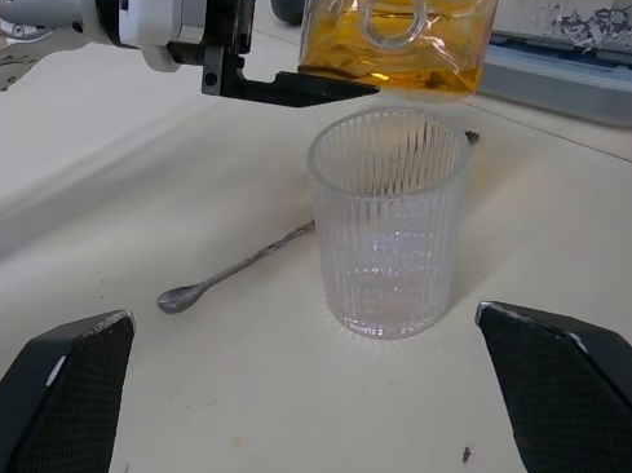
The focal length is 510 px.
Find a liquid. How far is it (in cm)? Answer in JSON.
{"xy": [441, 62], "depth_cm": 22.7}
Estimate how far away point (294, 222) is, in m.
0.33
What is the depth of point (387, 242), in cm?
21.4
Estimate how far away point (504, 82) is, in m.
0.37
